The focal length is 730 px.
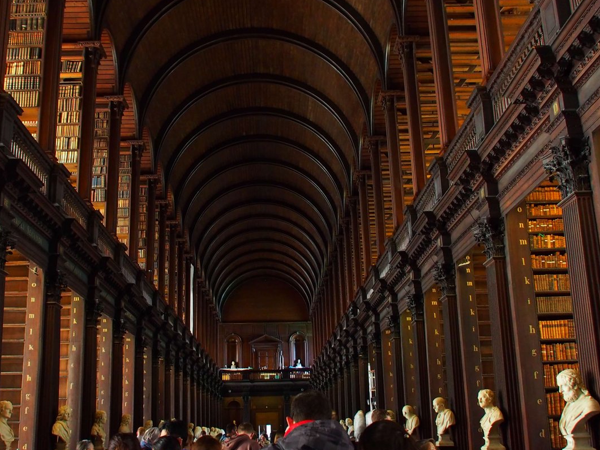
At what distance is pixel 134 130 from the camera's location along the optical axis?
18610mm

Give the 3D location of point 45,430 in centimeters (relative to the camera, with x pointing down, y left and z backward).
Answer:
(289, 358, -1007)

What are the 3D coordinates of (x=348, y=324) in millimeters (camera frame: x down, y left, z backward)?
(3070, -1494, -22662)

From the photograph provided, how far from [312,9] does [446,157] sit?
28.6ft

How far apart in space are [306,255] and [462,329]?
29.2m

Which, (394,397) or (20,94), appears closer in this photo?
(20,94)

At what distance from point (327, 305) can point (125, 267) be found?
19.4m

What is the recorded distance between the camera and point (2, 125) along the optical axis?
8936 mm

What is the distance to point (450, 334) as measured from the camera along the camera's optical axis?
11.1 meters

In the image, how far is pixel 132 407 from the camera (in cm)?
1623

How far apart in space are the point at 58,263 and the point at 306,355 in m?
35.1

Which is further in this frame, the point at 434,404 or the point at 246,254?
the point at 246,254

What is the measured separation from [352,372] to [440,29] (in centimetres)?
1393

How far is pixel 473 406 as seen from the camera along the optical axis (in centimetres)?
1038

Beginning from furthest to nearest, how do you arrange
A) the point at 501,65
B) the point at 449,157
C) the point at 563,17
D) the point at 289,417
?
the point at 449,157, the point at 501,65, the point at 563,17, the point at 289,417

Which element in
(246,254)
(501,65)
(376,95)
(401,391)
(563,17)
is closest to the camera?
(563,17)

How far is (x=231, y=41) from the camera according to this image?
66.6ft

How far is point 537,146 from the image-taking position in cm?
793

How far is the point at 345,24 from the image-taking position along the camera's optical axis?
1832cm

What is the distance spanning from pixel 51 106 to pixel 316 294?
30.1 metres

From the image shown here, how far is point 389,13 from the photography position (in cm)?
1571

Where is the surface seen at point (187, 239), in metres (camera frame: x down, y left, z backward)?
(0.60, 4.57, -29.49)

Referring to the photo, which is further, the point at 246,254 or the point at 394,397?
the point at 246,254
